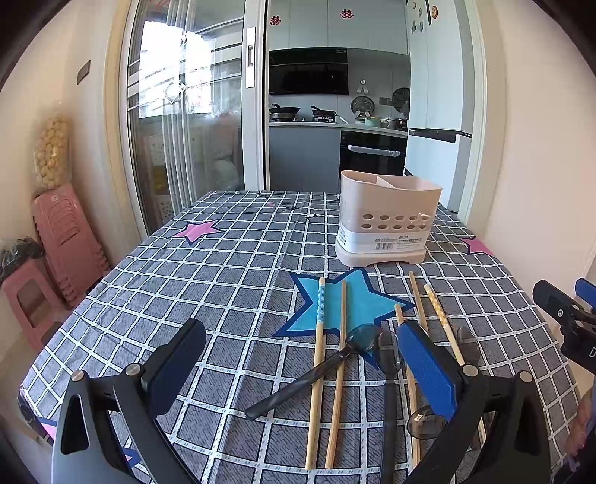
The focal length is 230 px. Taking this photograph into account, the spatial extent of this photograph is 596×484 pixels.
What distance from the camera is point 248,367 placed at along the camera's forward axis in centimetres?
19.4

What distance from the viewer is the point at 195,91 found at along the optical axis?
1.869 feet

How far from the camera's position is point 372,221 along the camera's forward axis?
0.31 meters

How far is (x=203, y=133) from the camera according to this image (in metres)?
0.69

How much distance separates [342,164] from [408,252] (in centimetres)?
178.0

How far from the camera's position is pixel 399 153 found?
1.72 meters

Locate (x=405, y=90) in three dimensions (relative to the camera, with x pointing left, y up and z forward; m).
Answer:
(-1.102, 1.726, 1.768)

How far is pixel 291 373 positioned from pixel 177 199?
2.817 ft

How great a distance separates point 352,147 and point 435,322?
1866 mm

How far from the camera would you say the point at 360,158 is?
1.85 m

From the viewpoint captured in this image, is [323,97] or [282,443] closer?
[282,443]

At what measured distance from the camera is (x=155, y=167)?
2.572 ft

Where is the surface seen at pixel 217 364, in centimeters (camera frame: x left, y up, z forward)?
(8.2, -10.7, 19.6)

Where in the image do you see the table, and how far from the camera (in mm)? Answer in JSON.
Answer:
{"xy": [231, 283], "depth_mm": 305}

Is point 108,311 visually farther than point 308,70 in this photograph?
No

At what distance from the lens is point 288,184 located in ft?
6.98

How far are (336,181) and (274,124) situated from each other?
2.565ft

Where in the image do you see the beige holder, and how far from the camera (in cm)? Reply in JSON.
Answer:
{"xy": [387, 219], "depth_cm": 30.4}
